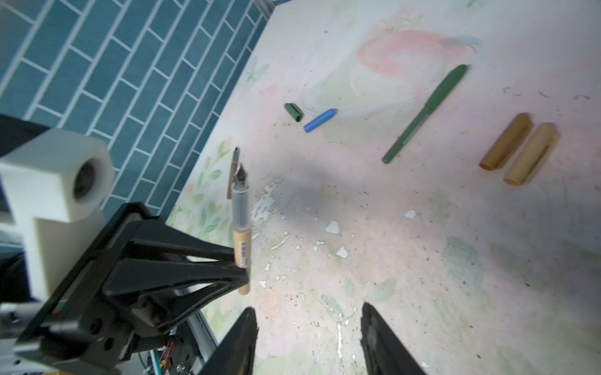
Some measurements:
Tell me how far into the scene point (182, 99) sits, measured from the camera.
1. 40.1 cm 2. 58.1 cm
2. 58.1 cm

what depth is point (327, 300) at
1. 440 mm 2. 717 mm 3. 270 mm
3. 270 mm

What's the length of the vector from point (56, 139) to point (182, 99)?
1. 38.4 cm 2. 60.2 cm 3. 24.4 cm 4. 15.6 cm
2. 60.2 cm

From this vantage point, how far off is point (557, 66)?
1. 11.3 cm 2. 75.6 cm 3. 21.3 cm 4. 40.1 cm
3. 21.3 cm

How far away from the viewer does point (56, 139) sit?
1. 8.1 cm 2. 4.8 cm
1. 8.1 cm

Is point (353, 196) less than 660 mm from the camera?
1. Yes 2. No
1. Yes

